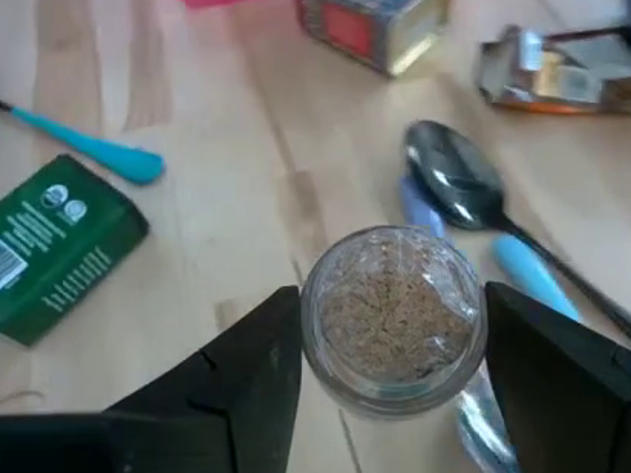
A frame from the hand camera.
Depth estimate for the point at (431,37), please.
Approximately 322 mm
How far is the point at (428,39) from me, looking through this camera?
Approximately 321 mm
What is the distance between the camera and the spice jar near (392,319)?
Approximately 92 mm
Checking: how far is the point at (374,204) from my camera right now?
Approximately 271 mm
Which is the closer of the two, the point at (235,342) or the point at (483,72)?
The point at (235,342)
